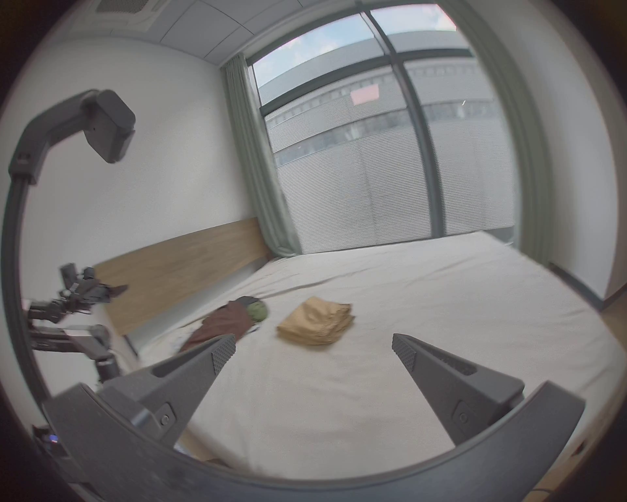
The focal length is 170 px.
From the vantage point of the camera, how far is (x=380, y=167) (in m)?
1.294

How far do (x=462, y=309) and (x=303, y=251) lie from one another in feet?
4.871

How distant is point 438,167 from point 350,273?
1071 mm

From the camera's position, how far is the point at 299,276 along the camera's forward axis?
3.708ft

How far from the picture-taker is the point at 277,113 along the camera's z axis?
144.7cm

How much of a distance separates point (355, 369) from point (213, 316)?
678 mm

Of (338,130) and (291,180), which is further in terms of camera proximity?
(291,180)

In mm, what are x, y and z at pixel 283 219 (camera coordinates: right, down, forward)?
(-280, -316, 1605)

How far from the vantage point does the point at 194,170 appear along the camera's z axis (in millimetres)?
1106

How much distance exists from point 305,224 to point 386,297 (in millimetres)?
1200

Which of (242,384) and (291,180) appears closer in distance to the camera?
(242,384)

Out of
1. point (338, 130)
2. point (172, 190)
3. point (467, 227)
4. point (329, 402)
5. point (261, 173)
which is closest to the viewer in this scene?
point (329, 402)

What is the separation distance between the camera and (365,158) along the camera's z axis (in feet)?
4.315

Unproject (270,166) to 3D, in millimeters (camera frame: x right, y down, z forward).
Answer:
(-400, -815, 1489)

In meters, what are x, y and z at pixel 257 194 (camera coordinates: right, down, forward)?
(-0.538, -0.555, 1.559)

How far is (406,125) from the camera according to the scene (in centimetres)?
109.4

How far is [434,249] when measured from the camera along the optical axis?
0.971 metres

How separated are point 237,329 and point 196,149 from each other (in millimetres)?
1454

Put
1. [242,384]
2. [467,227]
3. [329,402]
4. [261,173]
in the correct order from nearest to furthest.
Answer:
1. [329,402]
2. [242,384]
3. [467,227]
4. [261,173]

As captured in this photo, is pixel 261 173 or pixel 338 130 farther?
pixel 261 173

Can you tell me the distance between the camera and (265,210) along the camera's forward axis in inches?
62.30

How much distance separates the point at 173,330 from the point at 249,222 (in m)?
1.135

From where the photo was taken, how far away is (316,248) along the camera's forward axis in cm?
171.5
